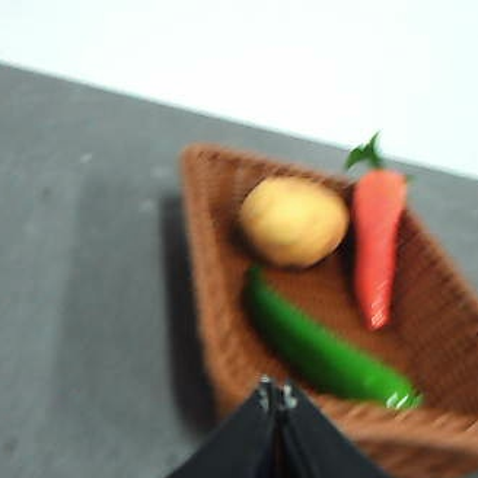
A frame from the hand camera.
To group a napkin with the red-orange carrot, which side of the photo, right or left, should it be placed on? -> Right
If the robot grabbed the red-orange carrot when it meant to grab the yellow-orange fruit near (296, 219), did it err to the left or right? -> Right
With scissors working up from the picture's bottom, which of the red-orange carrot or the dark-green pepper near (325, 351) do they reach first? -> The dark-green pepper
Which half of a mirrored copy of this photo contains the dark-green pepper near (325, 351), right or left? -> Left
